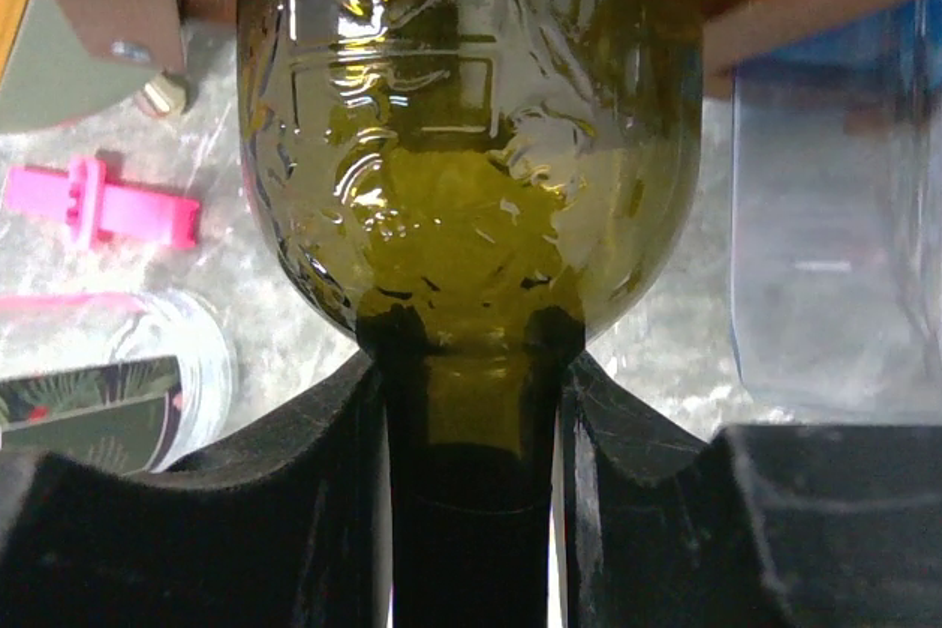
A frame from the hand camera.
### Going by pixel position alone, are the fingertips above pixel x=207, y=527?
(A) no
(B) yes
(B) yes

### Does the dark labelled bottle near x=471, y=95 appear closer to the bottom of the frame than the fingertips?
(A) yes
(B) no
(B) no

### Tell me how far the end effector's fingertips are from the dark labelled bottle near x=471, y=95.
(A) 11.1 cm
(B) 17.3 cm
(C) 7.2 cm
(C) 7.2 cm

